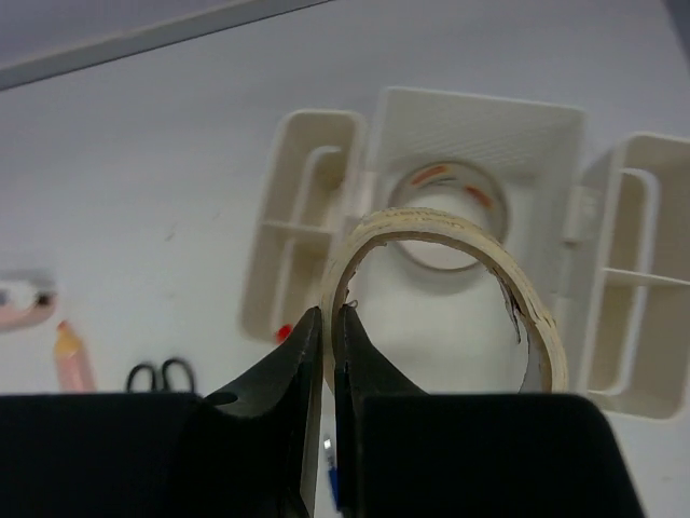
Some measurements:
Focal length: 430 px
**Question:** Estimate the camera's range to pixel (19,62). Give it in cm. A rough figure will do.
**Answer:** 45

**Question:** Can you tell how far pixel (508,237) is from the camera (cm)? A rough figure will do.
**Answer:** 32

**Question:** How far is pixel (388,113) from where the picture was taken (cm)? A rough figure will do.
**Answer:** 28

**Question:** Which would the camera see as farther away: pixel (500,72) or pixel (588,237)?
**Answer:** pixel (500,72)

